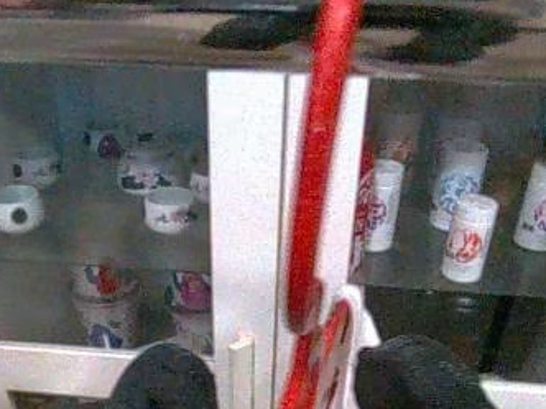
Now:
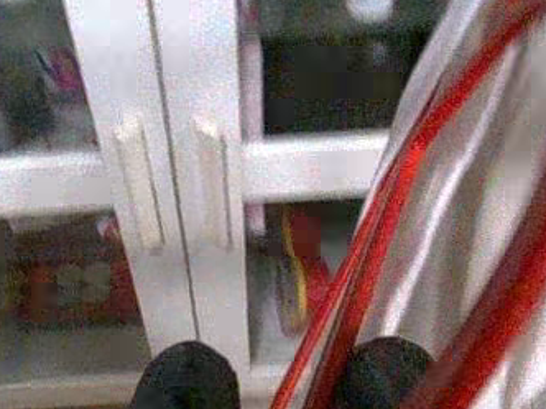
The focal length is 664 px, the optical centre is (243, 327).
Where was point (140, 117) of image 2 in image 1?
[254, 335]
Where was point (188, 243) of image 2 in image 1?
out of view
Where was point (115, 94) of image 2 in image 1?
[237, 313]
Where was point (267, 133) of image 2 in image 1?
hidden
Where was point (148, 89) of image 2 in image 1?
[265, 313]
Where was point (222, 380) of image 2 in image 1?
on the gripper
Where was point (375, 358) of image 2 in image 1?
on the gripper
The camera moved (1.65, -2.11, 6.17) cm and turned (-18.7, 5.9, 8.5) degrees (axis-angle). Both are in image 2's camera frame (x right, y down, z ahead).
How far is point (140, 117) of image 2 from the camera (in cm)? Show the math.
Same point in image 1: (254, 335)
Lens distortion: small
With the camera's turn undone = (254, 335) rotated by (18.7, -5.9, -8.5) degrees = (168, 115)
Disparity in x = 168 − 140 = 28 px
Pixels from centre = 168 − 243 = -75 px
Depth = (focal length × move right − pixels from centre × move ahead) ÷ disparity = (664 × 1.65 − (-75) × 6.17) ÷ 28 = (1095.6 − (-462.75)) ÷ 28 = 1558.35 ÷ 28 = 55.7 cm
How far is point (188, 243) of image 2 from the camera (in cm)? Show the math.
Same point in image 1: out of view, so can't triangulate
Estimated depth ≈ 68.3 cm
